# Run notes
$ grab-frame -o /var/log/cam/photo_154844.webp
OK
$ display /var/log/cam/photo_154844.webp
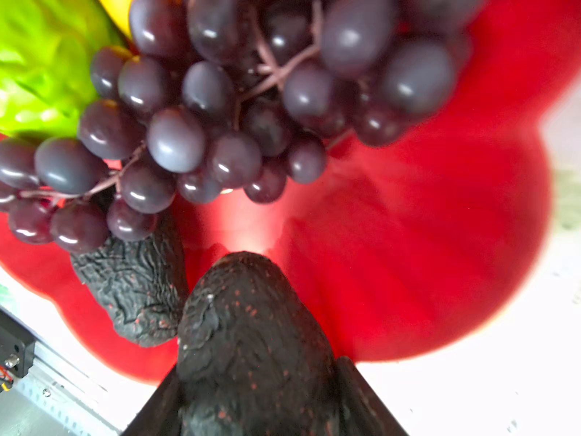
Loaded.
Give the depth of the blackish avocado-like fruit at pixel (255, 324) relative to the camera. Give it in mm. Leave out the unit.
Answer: 73
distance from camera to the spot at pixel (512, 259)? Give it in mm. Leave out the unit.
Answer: 74
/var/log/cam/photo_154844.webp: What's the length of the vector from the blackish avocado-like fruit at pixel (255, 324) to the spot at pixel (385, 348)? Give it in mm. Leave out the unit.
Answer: 52
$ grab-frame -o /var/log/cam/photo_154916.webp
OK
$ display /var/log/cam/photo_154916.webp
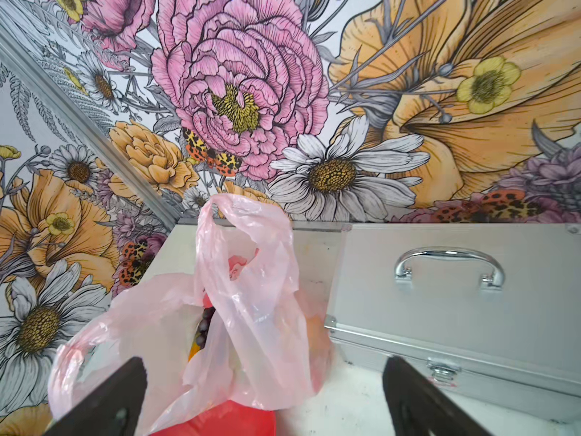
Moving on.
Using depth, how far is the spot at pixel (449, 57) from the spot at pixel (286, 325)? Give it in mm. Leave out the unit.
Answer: 369
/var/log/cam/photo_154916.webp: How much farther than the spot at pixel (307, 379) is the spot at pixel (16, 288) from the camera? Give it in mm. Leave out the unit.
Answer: 176
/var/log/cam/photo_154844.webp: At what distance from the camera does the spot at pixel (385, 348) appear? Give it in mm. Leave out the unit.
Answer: 93
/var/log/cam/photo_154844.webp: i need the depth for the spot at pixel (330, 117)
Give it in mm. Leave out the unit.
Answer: 75
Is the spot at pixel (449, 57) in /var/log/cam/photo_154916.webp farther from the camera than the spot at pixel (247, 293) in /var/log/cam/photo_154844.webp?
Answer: Yes.
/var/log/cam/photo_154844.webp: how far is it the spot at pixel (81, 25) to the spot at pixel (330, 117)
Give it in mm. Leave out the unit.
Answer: 91
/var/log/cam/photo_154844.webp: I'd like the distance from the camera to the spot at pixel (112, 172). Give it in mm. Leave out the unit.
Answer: 83
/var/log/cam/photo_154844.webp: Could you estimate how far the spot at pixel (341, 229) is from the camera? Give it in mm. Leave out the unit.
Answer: 120
